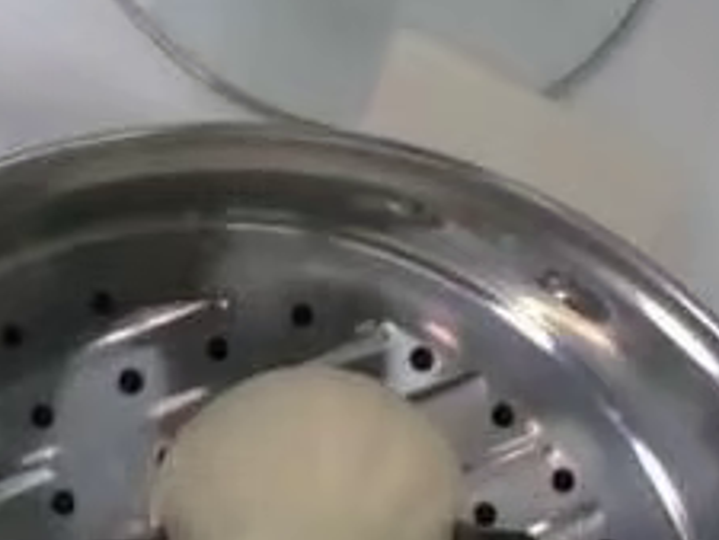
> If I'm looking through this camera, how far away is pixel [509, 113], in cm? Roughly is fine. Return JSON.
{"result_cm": 46}
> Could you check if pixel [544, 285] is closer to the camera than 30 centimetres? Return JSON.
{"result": true}
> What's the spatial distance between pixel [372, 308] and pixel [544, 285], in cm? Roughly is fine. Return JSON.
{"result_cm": 5}
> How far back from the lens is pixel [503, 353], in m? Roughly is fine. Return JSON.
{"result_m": 0.27}
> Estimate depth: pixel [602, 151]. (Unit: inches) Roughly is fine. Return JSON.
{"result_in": 18}
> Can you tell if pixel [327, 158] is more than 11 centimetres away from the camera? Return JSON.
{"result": true}
